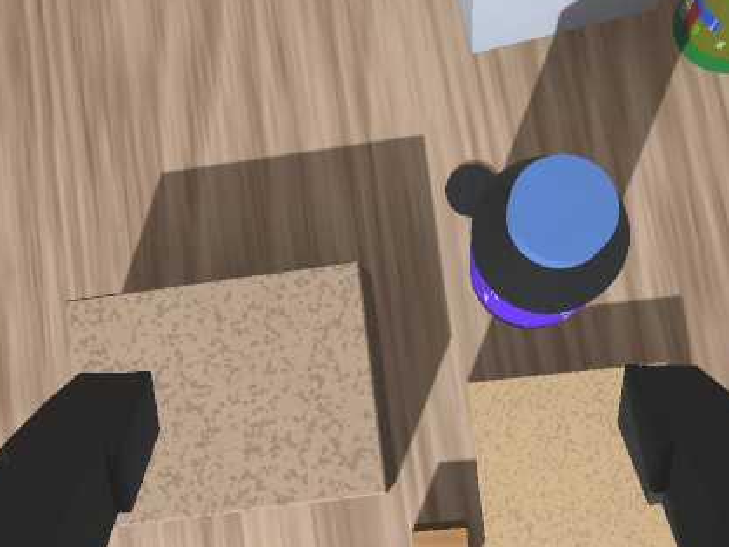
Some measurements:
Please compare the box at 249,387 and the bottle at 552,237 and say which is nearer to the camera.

the bottle

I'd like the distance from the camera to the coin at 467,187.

375 mm

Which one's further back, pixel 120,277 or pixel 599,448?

pixel 120,277

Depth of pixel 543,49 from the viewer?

381 mm

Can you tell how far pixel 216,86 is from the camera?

395 mm

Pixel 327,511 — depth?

367 mm

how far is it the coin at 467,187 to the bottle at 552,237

138 mm

